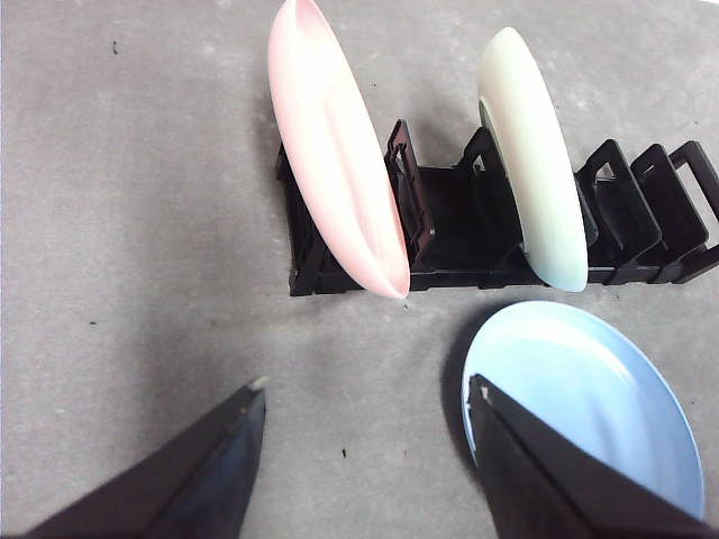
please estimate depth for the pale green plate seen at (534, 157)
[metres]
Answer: 0.299 m
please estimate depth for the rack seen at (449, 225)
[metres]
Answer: 0.444 m
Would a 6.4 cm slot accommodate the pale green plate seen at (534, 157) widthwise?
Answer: yes
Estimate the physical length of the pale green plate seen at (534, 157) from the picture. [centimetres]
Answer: 17.5 cm
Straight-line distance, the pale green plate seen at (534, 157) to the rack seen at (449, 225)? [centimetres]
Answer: 14.9 cm
